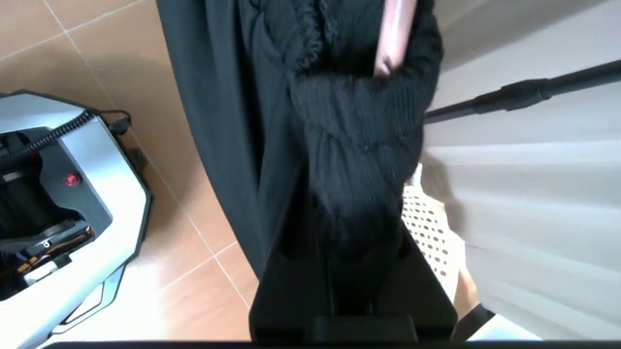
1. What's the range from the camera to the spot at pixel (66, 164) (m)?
Approx. 0.732m.
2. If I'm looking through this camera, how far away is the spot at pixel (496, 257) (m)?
Approx. 1.099m.
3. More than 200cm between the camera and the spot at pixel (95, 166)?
No.
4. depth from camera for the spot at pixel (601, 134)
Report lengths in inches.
Approx. 22.6in.
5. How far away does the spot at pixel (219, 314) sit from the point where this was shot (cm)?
Approx. 112.4cm.
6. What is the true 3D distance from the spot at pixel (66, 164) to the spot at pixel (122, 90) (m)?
Approx. 0.337m.
